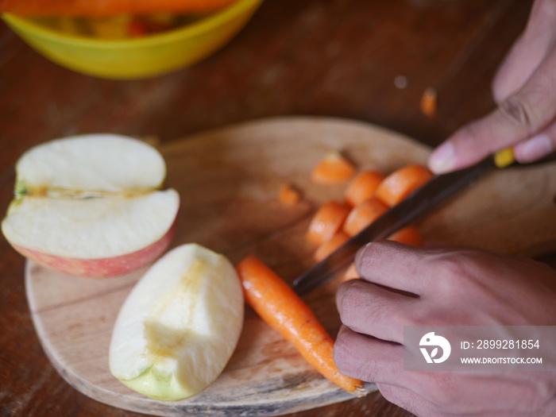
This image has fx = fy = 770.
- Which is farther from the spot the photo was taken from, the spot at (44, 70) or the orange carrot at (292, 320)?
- the spot at (44, 70)
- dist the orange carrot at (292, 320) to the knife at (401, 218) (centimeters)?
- about 7.2cm
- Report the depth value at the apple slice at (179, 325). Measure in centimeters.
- about 30.2cm
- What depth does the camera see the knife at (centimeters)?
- about 34.5cm
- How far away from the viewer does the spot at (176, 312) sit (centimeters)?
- about 30.4cm
